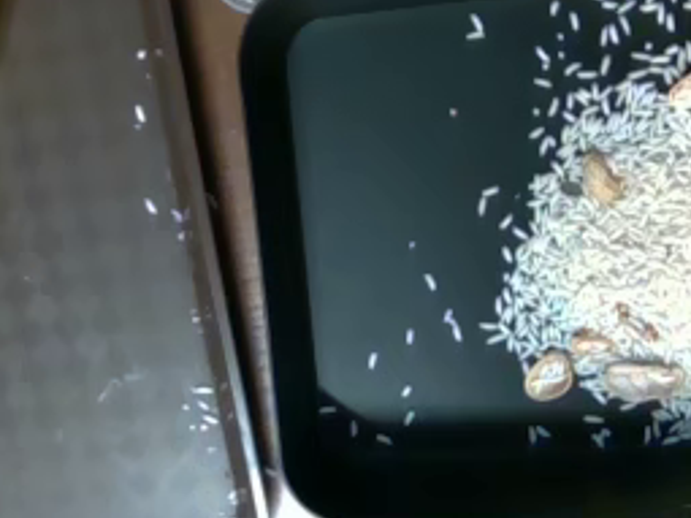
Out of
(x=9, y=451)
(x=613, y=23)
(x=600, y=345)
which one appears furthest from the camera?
(x=9, y=451)

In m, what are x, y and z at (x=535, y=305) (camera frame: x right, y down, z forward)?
(0.068, 0.017, 0.328)

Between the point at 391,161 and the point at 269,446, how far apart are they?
122 mm

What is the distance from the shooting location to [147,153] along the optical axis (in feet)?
1.076

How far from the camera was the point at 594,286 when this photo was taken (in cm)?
32.4

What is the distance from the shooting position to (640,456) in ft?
1.107

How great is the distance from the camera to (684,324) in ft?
1.063

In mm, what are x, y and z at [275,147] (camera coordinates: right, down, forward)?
(-26, -41, 322)

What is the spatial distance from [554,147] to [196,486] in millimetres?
191

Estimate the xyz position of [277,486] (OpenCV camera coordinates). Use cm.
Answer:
(-2.8, 9.1, 35.2)

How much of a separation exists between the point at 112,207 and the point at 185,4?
0.081m

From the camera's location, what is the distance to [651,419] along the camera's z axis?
334 millimetres

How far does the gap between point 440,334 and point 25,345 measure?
165 mm

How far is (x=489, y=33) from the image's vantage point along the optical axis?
311 mm

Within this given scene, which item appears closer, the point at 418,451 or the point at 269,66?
the point at 269,66

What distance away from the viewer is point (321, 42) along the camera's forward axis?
1.035 feet

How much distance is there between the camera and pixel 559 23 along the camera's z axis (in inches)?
12.13

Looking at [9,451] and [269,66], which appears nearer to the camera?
[269,66]

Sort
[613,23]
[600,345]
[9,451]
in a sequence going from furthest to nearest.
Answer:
[9,451] → [600,345] → [613,23]

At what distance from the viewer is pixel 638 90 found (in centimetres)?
31.0

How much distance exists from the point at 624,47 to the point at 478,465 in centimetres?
16.1

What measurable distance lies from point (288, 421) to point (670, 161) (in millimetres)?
166

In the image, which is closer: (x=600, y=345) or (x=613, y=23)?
(x=613, y=23)
